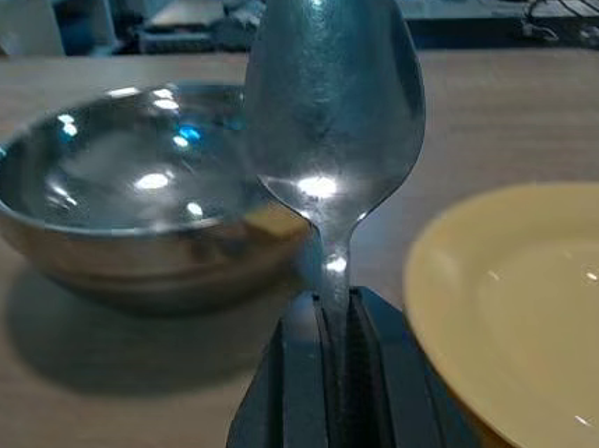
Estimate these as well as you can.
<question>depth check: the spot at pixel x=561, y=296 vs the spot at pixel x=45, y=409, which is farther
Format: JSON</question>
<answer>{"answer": "spot at pixel x=561, y=296"}</answer>
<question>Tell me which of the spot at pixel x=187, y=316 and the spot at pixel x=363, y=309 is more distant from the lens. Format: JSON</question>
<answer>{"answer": "spot at pixel x=187, y=316"}</answer>
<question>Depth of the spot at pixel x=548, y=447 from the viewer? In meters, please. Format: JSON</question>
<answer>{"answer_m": 0.170}</answer>
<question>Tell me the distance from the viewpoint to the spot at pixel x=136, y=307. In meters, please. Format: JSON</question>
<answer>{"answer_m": 0.231}</answer>
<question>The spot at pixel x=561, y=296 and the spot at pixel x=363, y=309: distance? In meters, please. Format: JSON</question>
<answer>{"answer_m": 0.171}</answer>
